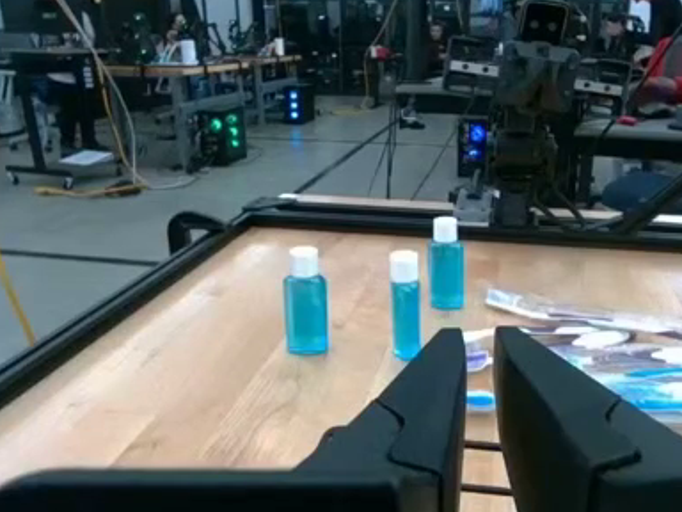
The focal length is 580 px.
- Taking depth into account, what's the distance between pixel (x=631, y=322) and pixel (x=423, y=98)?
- Approx. 100 centimetres.
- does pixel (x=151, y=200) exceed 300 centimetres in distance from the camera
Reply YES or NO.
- YES.
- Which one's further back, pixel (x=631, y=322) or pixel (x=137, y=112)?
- Pixel (x=137, y=112).
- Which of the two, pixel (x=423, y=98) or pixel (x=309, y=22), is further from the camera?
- Pixel (x=309, y=22).
